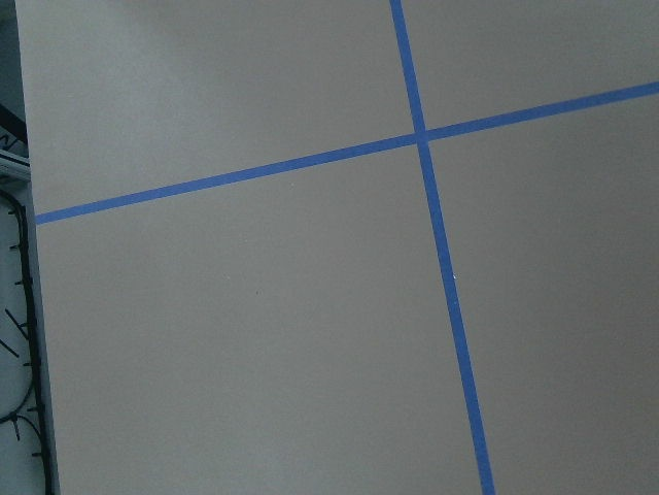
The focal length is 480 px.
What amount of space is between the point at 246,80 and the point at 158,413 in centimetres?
32.8

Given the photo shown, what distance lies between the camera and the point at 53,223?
48.6 centimetres

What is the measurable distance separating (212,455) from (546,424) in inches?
11.55

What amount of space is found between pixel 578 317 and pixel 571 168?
0.12m

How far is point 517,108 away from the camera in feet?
1.37

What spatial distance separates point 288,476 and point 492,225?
0.28m

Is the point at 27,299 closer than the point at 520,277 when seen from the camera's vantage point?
No

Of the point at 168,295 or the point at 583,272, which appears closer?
the point at 583,272

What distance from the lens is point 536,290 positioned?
403 mm

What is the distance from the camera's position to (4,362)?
1.29 metres

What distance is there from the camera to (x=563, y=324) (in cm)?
39.7

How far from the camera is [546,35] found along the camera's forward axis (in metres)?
0.42

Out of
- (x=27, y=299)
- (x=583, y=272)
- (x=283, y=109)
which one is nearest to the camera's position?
(x=583, y=272)

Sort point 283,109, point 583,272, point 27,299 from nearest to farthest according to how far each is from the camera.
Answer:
point 583,272 → point 283,109 → point 27,299

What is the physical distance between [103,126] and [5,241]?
3.560 ft

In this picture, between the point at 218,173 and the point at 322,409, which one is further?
the point at 218,173

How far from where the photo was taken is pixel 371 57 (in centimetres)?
44.3

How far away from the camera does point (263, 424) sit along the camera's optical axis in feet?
1.42

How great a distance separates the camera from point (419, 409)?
0.41 meters

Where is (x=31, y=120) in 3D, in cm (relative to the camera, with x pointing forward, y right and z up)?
(50.0, -31.3, 13.6)

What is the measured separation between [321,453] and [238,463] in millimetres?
78

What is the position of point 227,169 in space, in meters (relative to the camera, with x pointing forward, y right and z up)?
(0.459, -0.098, 0.077)

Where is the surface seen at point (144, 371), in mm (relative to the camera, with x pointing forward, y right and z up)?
(457, -177, -117)
